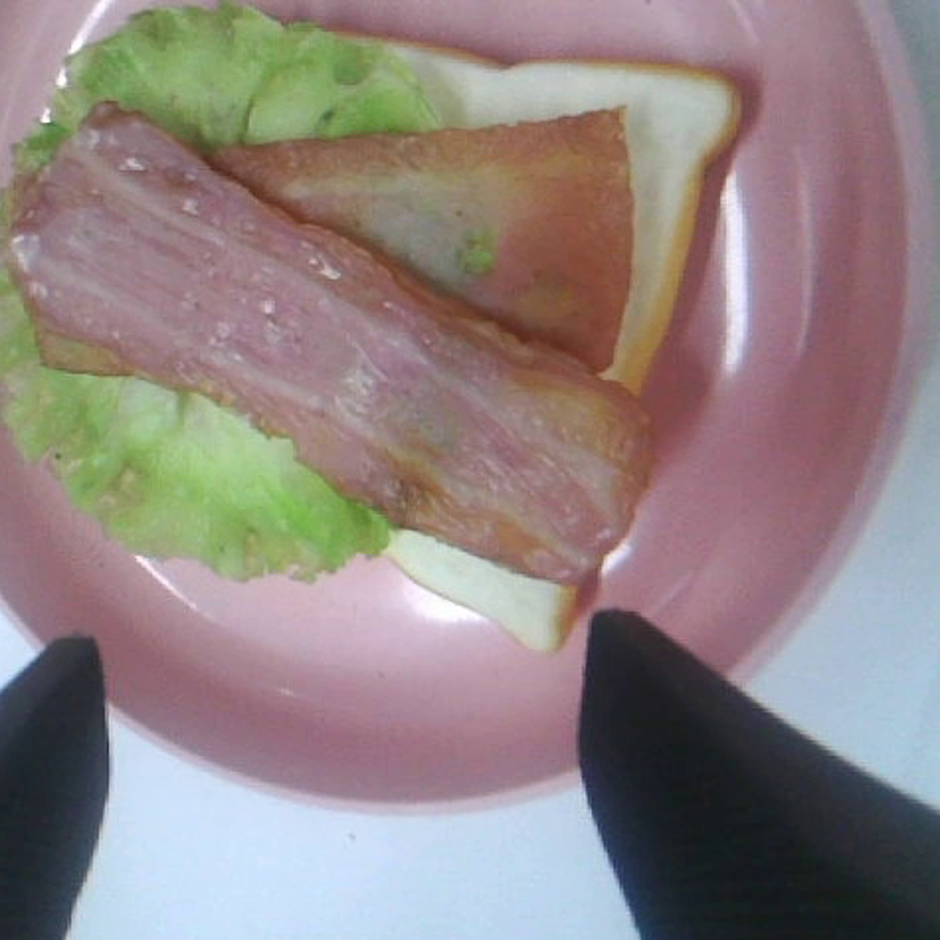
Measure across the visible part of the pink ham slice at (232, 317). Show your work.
Physical span ≈ 13.9 cm
Opposite edges: (14, 194), (619, 535)
Apparent span = √((619 - 14)² + (535 - 194)²) = 694 px
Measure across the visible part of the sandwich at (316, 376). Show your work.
Physical span ≈ 10.6 cm
Opposite edges: (272, 571), (393, 42)
Apparent span = √((393 - 272)² + (571 - 42)²) = 543 px
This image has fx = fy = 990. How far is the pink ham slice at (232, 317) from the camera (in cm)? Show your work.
Depth = focal length × physical span / apparent span = 990 × 13.9 / 694 = 19.8 cm
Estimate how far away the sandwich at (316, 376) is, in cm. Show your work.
Depth = focal length × physical span / apparent span = 990 × 10.6 / 543 = 19.3 cm
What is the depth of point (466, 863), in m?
0.237
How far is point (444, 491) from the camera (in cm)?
18.3
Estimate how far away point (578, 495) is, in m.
0.174
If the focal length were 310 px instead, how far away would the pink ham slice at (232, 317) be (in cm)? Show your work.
Depth = focal length × physical span / apparent span = 310 × 13.9 / 694 = 6.2 cm
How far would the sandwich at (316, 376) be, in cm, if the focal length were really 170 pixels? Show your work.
Depth = focal length × physical span / apparent span = 170 × 10.6 / 543 = 3.3 cm
